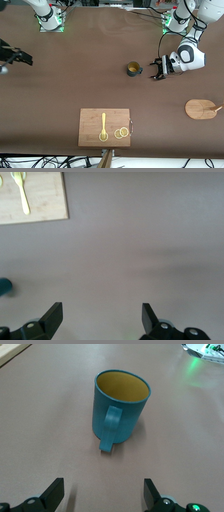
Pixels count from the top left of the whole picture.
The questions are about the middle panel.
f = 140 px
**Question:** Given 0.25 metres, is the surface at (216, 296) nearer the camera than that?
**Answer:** No.

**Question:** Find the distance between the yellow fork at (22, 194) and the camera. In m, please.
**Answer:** 0.54

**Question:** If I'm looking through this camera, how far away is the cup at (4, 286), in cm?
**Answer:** 61

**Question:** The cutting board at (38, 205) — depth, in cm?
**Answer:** 55

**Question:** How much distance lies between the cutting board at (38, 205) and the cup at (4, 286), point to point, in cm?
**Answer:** 40

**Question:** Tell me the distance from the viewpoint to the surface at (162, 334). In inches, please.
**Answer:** 4

